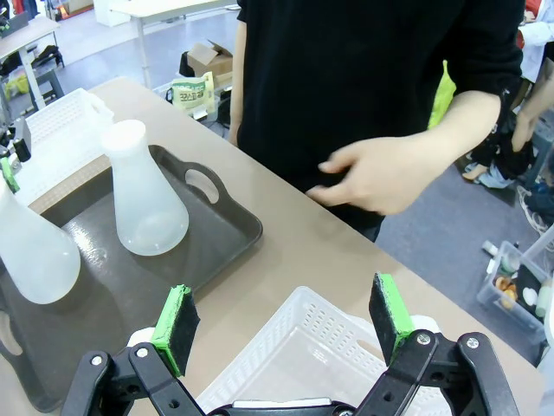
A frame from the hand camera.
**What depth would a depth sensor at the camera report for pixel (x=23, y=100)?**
About 2331 mm.

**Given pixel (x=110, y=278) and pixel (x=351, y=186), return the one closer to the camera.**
Pixel (x=351, y=186).

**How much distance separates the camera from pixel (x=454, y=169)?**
About 1830 mm.

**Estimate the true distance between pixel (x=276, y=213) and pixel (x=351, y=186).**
About 162 mm.

